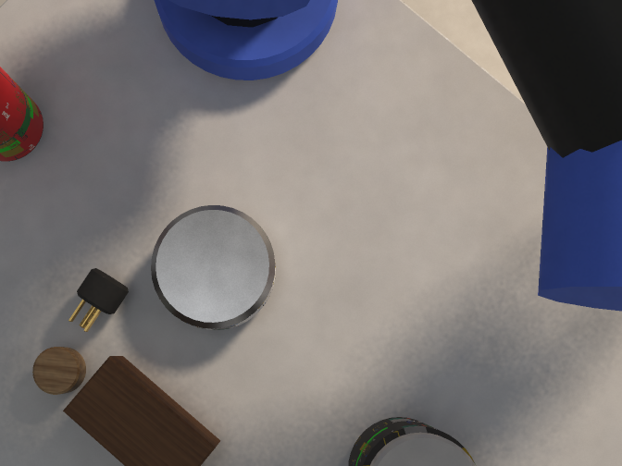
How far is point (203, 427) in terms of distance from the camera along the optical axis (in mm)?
563

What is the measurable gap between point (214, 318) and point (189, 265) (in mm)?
40

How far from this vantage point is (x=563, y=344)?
591 millimetres

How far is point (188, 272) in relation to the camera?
55.4 cm

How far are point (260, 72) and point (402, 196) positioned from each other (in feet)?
0.448

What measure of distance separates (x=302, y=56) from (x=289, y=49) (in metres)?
0.021

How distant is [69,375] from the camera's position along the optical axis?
554mm

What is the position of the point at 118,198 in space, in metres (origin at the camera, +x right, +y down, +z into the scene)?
(-0.140, -0.025, 0.595)

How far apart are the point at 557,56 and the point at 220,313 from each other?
30.3 centimetres

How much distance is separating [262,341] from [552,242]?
28.2 centimetres

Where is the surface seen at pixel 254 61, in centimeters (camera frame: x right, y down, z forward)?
(-4.0, -12.1, 57.9)

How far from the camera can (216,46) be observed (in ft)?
1.899

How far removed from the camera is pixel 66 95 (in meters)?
0.606

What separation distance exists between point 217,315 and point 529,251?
229 mm

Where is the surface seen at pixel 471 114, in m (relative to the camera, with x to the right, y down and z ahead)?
(0.118, -0.088, 0.614)

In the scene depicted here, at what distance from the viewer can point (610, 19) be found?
30.7 centimetres

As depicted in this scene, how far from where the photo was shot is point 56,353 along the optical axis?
0.556 meters

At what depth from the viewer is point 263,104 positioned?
61.0 cm
